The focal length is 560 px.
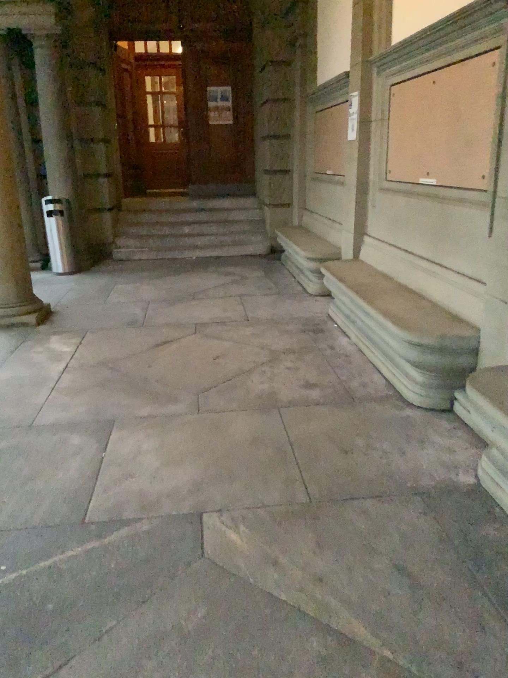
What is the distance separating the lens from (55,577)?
2088mm

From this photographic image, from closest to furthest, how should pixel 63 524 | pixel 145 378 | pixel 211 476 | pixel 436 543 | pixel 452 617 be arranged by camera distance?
pixel 452 617 → pixel 436 543 → pixel 63 524 → pixel 211 476 → pixel 145 378

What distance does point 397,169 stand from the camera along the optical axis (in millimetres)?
4598

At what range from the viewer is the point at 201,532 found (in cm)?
232

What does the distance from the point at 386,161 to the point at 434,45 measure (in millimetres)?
1177

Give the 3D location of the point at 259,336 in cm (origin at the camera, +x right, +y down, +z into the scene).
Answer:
(5, 4, 477)

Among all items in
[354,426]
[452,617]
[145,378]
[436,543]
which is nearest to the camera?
[452,617]

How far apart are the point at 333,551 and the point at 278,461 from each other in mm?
710

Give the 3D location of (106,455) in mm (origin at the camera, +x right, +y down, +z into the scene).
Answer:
(-767, 646, 2932)

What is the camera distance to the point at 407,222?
441cm

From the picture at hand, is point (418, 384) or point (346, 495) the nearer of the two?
point (346, 495)

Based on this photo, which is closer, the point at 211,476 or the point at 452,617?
the point at 452,617

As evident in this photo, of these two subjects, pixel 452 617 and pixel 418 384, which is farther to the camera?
pixel 418 384

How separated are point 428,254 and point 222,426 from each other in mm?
1953

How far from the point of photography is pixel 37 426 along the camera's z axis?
3.29 meters

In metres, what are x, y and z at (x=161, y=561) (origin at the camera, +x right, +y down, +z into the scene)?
(-0.35, 0.88, 2.15)

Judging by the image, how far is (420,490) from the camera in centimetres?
255

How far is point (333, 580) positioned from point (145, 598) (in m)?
0.67

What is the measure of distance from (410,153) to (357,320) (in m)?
1.34

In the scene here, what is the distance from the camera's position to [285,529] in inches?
91.4

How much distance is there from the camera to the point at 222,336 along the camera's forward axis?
4.78 meters

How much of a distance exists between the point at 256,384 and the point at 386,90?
2805 millimetres

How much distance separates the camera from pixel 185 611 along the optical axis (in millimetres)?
1909
